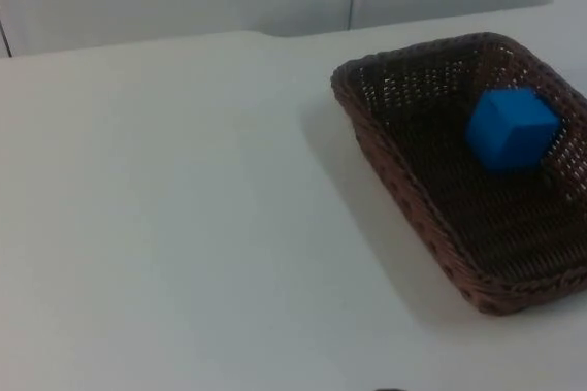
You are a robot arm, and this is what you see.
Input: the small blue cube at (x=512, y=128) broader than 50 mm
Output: Yes.
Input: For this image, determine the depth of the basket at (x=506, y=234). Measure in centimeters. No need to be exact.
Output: About 52 cm.
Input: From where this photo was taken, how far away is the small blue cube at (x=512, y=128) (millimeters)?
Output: Roughly 530 mm from the viewpoint.
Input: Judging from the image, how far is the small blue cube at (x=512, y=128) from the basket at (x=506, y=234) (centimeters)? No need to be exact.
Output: That's roughly 9 cm.
